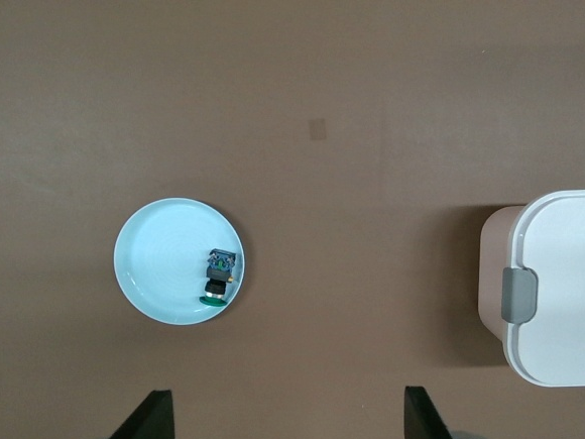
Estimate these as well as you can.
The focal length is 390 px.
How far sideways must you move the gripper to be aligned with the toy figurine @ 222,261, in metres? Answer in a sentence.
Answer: It's 0.122 m to the left.
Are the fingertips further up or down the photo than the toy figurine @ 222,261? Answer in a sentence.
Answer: In the photo, the fingertips appear further down.
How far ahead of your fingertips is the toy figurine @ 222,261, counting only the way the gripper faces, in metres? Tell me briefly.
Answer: 0.387 m or so.
